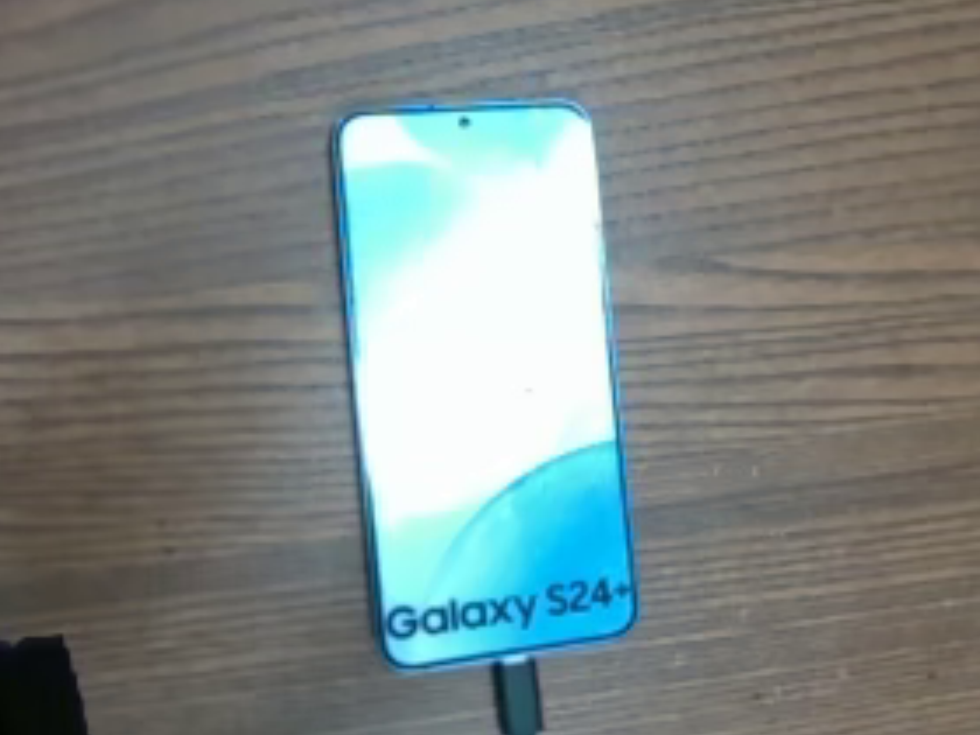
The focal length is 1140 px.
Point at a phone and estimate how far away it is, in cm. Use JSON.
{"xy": [488, 393], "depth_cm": 32.5}
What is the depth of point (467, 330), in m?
0.325
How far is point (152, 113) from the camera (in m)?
0.315
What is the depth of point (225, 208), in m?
0.319
